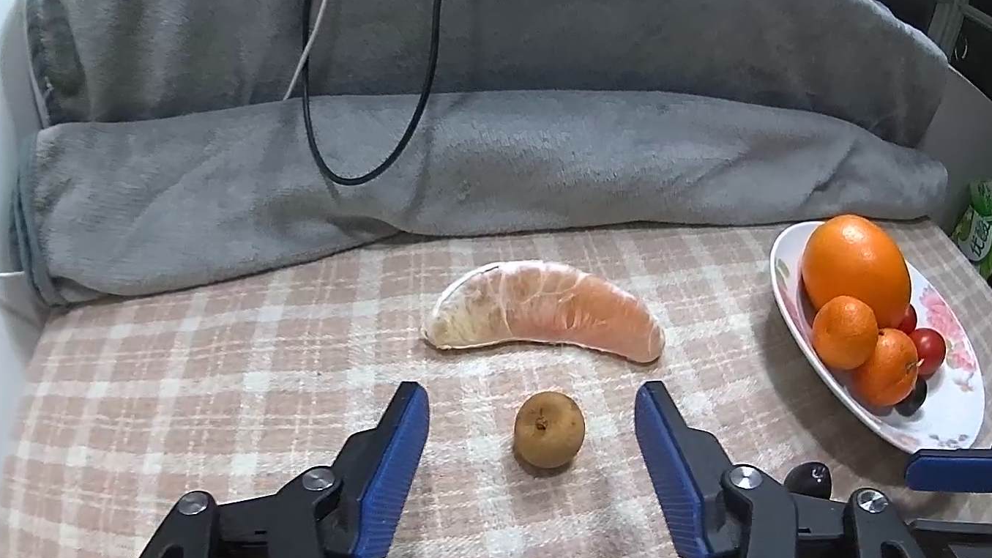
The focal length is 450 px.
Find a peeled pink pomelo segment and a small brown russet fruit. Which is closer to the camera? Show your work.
Peeled pink pomelo segment: at (545, 312), depth ≈ 20.3 cm
Small brown russet fruit: at (549, 430), depth ≈ 15.0 cm
Depths: 15.0 < 20.3
Closer to the camera: small brown russet fruit
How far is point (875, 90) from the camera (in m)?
0.317
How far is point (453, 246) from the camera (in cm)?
24.5
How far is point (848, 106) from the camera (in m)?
0.327
